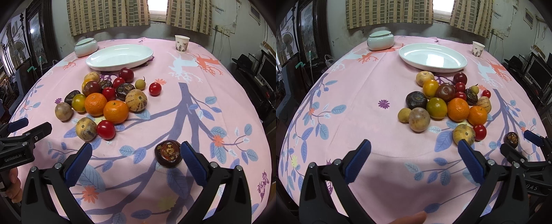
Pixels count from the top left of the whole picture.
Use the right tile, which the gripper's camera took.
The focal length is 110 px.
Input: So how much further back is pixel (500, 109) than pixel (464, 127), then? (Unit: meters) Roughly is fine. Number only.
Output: 0.07
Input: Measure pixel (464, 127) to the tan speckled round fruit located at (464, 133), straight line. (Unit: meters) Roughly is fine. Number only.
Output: 0.01
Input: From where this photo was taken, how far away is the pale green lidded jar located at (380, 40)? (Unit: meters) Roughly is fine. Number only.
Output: 0.39
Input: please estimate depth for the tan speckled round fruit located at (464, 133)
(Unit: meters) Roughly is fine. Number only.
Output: 0.16
